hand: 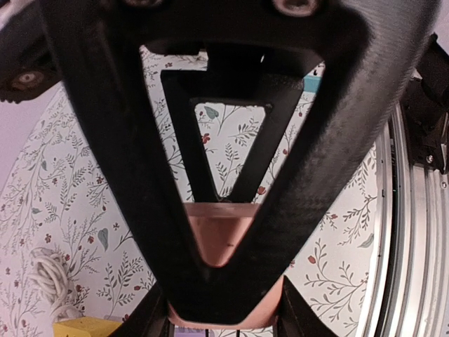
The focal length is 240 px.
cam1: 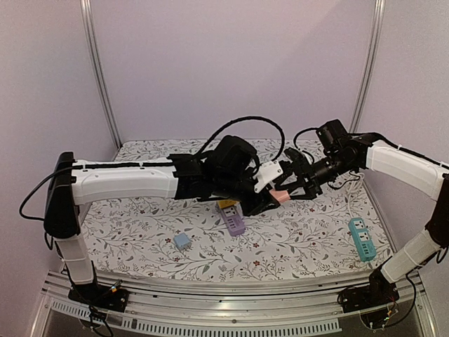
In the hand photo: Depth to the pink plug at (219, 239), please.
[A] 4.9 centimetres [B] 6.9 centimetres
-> B
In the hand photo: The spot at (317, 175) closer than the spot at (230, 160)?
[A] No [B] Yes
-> B
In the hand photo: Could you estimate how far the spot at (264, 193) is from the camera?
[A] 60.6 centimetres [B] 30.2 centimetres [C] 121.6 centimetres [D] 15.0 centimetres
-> B
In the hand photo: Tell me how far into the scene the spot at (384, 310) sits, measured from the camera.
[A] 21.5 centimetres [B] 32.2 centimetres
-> A
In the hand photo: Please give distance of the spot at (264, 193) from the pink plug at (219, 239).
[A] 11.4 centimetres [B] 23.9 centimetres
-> B
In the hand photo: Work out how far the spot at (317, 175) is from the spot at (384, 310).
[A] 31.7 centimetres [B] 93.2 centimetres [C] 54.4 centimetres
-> A
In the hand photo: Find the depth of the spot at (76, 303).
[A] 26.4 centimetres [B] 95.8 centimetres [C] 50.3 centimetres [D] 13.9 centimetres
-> A
